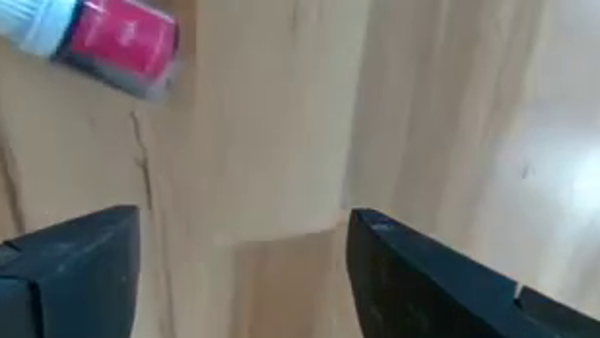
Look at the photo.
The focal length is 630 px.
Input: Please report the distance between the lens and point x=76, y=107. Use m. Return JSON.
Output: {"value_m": 0.144}
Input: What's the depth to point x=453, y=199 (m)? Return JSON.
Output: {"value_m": 0.217}
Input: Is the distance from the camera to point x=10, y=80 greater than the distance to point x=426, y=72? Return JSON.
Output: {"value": false}
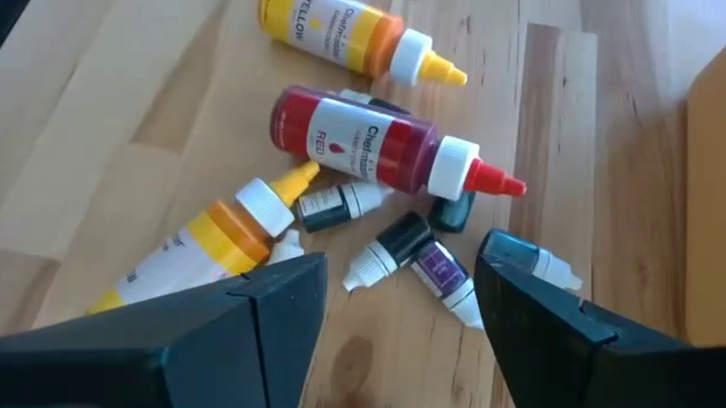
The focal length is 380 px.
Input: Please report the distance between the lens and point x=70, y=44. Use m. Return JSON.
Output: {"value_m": 0.234}
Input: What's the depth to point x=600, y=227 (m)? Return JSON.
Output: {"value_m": 0.194}
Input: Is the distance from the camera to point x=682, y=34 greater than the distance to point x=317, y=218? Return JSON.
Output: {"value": true}
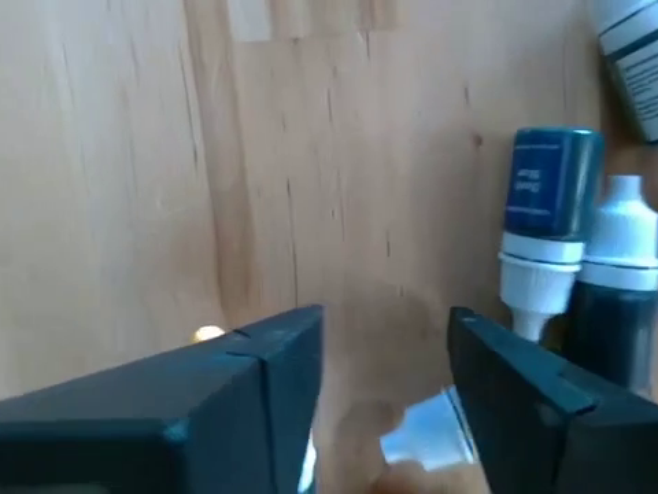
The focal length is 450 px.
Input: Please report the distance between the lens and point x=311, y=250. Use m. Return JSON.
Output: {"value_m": 0.113}
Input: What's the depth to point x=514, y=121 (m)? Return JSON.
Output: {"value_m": 0.107}
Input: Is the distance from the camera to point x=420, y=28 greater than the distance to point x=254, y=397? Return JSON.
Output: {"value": true}
